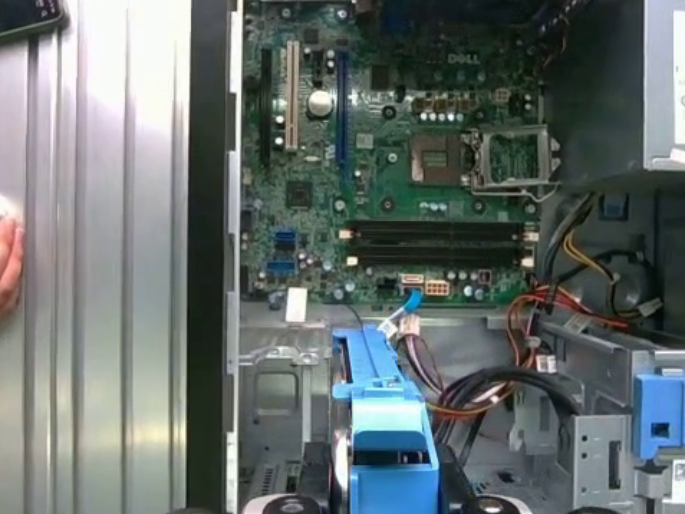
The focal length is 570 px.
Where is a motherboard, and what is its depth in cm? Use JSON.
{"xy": [395, 151], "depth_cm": 46.3}
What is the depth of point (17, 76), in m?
0.46
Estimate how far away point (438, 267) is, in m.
0.46
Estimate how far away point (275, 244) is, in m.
0.45
